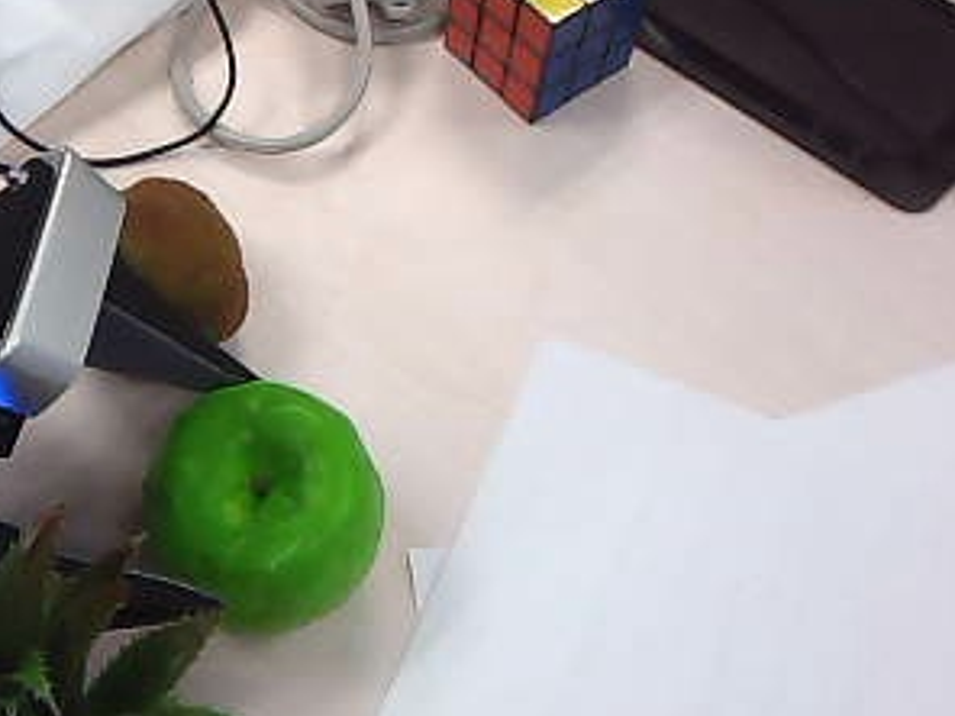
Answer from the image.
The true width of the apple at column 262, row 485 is 0.08 m.
